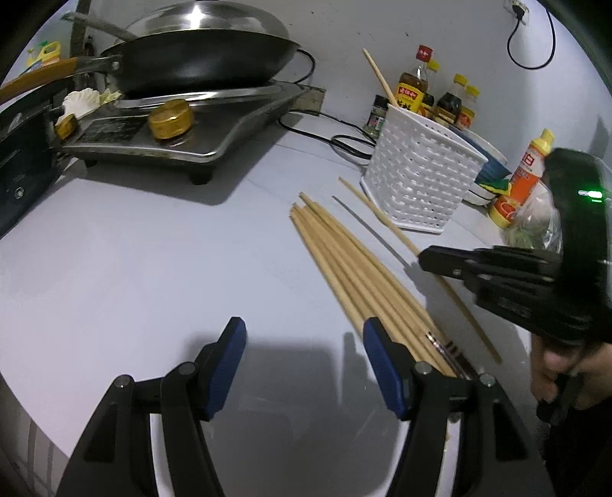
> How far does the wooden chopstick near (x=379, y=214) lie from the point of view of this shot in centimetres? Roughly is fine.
around 23 centimetres
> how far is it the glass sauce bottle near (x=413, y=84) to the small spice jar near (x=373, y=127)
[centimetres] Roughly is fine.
around 14 centimetres
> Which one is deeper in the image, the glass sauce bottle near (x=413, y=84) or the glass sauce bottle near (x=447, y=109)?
the glass sauce bottle near (x=447, y=109)
